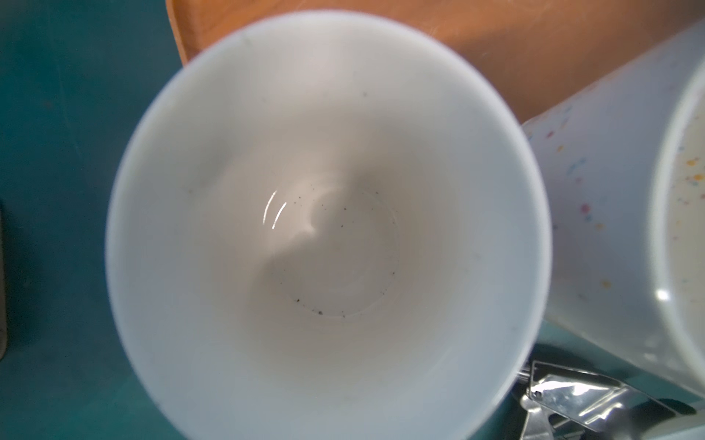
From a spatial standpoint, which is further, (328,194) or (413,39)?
(328,194)

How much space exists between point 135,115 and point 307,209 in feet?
0.363

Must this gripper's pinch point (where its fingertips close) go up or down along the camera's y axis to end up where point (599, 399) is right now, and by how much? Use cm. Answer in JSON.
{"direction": "down", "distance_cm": 2.8}

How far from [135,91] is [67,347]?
0.146 meters

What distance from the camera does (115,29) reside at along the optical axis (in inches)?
5.32

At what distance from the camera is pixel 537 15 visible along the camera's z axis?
13.1 centimetres

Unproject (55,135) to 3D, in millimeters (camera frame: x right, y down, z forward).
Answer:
(-164, -56, 139)

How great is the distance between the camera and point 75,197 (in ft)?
0.463

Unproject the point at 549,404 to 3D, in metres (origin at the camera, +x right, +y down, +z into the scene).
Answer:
(0.108, 0.081, 0.131)

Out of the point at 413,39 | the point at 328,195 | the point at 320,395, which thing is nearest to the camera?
the point at 413,39

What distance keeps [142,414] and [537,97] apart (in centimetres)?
28.6

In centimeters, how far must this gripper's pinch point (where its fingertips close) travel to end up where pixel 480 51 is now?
16.7

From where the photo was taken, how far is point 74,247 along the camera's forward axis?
0.469ft

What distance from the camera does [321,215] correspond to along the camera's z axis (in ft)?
0.423

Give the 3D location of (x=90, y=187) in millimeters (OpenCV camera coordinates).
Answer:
(-147, -29, 141)

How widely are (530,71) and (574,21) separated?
3.2 cm

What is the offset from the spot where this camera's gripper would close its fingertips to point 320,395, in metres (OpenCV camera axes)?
(-0.007, -0.009, -0.021)

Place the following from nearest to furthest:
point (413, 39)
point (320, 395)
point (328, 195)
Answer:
1. point (413, 39)
2. point (320, 395)
3. point (328, 195)

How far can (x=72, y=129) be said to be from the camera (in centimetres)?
13.9

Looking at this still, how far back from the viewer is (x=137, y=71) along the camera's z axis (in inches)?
5.37

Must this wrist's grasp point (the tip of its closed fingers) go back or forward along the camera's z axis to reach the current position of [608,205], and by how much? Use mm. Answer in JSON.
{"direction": "back", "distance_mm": 36}

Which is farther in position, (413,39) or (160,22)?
(160,22)

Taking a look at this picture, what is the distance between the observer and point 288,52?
0.053 m

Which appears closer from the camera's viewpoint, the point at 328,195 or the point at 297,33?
the point at 297,33

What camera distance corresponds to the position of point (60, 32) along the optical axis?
0.135 metres

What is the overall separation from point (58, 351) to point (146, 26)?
183mm

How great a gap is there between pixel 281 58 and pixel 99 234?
0.526 ft
